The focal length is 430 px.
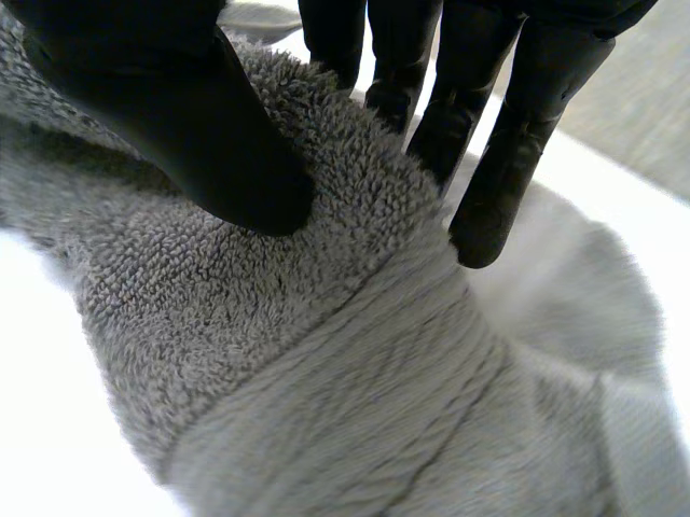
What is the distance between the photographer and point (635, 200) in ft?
1.543

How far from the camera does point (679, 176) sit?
0.519 m

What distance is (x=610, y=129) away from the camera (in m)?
0.574

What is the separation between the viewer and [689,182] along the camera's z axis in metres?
0.513

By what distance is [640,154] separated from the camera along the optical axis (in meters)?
0.550

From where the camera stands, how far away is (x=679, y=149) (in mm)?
516

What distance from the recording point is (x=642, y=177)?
21.71 inches
